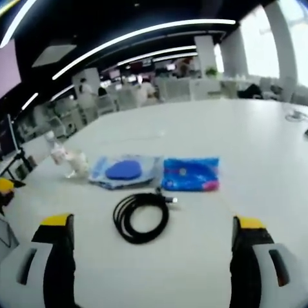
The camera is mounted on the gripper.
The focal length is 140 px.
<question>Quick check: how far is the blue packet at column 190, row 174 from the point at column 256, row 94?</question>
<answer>around 237.5 cm</answer>
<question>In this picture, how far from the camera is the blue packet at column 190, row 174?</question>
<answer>around 30.2 cm</answer>
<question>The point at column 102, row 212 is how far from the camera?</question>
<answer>around 27.3 cm</answer>
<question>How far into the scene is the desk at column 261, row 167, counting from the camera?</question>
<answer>around 27.0 cm</answer>
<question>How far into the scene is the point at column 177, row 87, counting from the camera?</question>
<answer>around 203.1 cm</answer>
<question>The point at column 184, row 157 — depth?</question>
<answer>around 38.6 cm</answer>
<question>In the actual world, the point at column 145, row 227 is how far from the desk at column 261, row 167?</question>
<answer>around 31.0 cm</answer>
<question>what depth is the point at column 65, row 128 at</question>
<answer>around 285.0 cm</answer>
